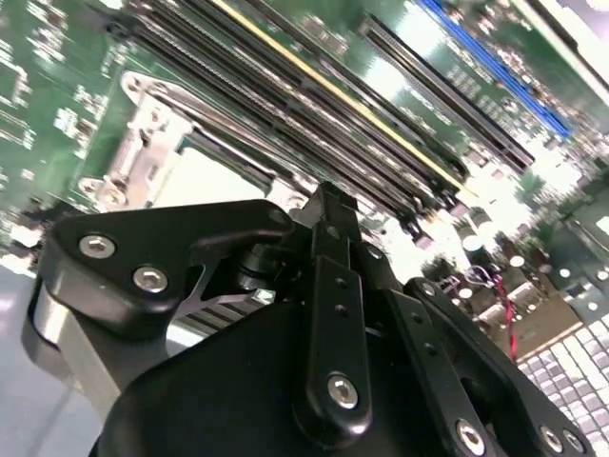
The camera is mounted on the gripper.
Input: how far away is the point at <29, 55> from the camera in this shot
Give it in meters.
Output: That's 0.142 meters.
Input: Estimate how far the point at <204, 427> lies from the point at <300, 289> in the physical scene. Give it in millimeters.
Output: That's roughly 47 millimeters.
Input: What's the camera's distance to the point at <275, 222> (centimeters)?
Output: I'd say 11.1 centimeters.
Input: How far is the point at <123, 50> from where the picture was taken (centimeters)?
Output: Somewhere near 14.0 centimeters.
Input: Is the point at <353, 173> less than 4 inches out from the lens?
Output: No
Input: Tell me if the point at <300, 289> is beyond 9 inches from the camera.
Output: No
